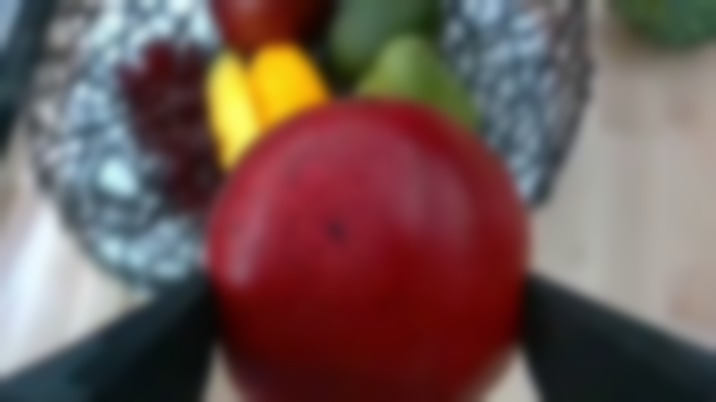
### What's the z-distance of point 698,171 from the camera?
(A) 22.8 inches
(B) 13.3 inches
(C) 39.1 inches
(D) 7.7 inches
B

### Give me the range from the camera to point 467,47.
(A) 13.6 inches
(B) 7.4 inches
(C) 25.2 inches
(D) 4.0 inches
A

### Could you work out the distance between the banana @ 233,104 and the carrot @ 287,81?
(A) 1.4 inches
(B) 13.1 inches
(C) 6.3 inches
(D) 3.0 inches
A

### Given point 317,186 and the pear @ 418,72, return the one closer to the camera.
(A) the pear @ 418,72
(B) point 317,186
B

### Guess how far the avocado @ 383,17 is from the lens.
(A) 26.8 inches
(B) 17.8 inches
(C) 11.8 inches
C

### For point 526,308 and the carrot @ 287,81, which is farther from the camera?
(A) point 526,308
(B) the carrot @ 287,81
B

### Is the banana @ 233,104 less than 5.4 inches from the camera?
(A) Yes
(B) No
B

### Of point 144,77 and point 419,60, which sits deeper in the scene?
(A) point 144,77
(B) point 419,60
A

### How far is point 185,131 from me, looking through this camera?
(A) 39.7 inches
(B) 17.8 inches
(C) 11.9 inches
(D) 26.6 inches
C

